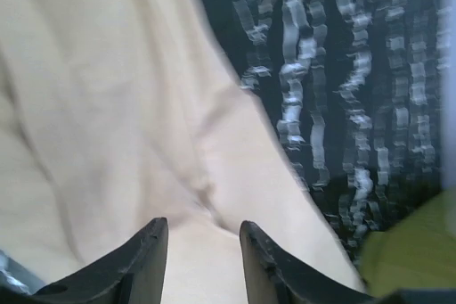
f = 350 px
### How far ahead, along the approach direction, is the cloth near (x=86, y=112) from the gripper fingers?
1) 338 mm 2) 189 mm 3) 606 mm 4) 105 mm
4) 105 mm

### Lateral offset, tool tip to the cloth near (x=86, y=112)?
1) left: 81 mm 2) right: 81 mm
1) left: 81 mm

